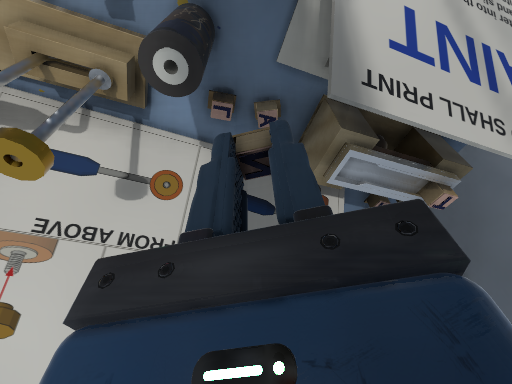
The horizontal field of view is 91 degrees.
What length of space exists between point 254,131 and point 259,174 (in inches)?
1.11

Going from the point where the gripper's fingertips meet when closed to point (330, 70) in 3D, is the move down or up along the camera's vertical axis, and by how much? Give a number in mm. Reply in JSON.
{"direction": "up", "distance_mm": 35}

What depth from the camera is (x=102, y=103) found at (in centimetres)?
27.6

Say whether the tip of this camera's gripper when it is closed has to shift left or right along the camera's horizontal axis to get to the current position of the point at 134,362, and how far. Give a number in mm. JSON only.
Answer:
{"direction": "left", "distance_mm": 24}

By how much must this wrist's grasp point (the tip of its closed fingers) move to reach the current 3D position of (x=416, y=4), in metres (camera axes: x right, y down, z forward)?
(0.105, -0.095, 0.011)

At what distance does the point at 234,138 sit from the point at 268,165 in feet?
0.097

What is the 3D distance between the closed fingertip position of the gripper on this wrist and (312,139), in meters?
0.152

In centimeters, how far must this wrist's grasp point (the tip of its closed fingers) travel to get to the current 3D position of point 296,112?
16.3

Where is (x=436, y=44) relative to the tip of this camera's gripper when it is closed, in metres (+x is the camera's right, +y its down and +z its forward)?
(0.114, -0.066, 0.007)

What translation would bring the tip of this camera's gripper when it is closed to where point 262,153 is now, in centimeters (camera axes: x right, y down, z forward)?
(0.4, 0.6, -1.2)

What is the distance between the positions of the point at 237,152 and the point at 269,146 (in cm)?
1.8

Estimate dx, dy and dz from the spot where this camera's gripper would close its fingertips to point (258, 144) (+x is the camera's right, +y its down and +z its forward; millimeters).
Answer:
(2, 0, -9)

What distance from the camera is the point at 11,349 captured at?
0.690ft

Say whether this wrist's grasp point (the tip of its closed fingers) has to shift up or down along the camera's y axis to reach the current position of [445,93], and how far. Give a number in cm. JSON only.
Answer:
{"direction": "up", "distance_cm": 3.1}

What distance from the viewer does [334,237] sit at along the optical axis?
0.061 meters

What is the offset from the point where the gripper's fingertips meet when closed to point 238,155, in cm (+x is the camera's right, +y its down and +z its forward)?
(-0.9, 0.6, -1.0)

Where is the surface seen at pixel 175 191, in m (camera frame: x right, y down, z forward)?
(-0.091, -0.001, 0.284)

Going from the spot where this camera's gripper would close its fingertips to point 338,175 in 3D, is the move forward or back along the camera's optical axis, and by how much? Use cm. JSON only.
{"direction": "forward", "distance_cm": 11.6}

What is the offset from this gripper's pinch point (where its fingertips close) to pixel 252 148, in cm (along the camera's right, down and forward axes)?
(-0.2, 0.2, -1.0)

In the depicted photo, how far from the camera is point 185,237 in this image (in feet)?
0.281
